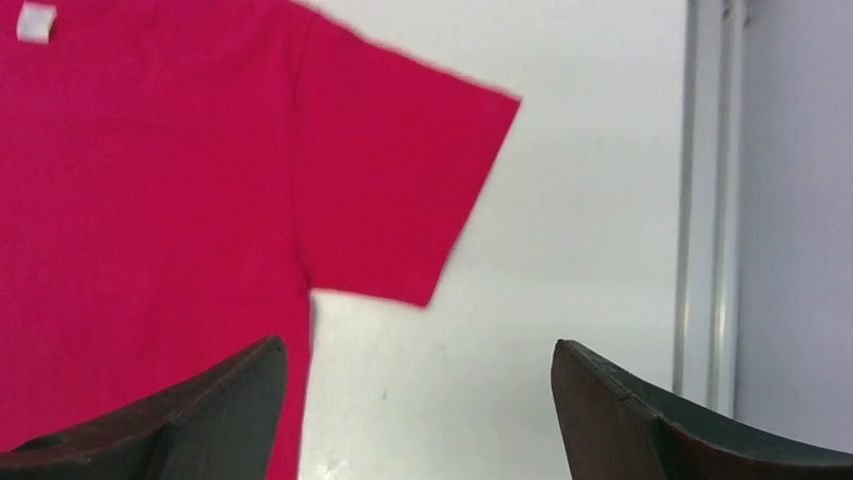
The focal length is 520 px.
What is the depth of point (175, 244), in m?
0.394
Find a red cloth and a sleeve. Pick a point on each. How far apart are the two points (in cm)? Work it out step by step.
Red cloth: pixel (199, 161), depth ~ 39.9 cm
Sleeve: pixel (399, 125), depth ~ 40.6 cm
Gap in the image plane ~ 15.8 cm
Depth gap = 40.6 - 39.9 = 0.7 cm
Straight-line distance = sqrt(gap in the image plane**2 + depth gap**2) = sqrt(15.8**2 + 0.7**2) = 15.8 cm
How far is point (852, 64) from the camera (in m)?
0.347
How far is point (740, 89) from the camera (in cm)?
43.4
